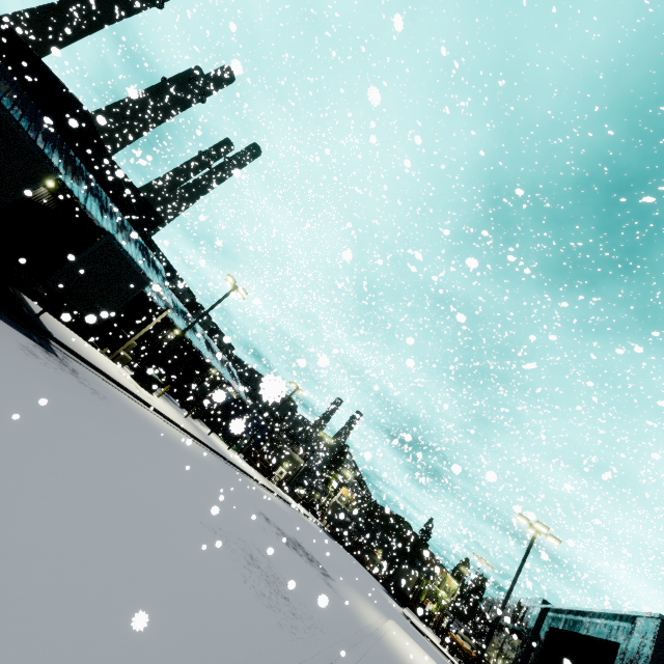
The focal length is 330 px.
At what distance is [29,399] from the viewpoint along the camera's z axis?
301 inches

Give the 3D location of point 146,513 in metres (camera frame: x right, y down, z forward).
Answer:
(-4.15, 4.06, 7.45)

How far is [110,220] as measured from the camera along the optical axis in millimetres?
22734

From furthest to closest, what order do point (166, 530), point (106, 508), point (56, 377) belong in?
point (56, 377)
point (166, 530)
point (106, 508)

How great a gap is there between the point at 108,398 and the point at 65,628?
12.1 meters

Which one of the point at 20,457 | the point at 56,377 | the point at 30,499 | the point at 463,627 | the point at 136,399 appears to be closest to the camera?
the point at 30,499

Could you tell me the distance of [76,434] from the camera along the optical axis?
808cm

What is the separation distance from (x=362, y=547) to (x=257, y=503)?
4747 cm

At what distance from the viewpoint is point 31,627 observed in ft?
10.6

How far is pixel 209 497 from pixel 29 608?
34.3 feet

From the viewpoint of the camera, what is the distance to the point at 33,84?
20.1 m

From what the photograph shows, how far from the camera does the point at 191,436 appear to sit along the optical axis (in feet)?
74.6

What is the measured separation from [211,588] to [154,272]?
82.3ft

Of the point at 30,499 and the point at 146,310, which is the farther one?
the point at 146,310

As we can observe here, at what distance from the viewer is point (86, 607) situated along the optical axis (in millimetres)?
3963

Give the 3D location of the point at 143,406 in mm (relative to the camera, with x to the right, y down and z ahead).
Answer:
(-10475, 4127, 18469)

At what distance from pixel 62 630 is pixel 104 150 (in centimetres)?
2936

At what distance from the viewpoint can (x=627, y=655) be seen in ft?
21.3

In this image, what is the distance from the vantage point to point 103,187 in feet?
81.1

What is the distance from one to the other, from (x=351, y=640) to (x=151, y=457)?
930 cm

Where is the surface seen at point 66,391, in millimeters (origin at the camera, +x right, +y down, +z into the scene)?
(-8228, 1852, 10305)

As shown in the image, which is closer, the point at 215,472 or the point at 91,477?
the point at 91,477

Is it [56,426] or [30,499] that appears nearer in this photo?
[30,499]
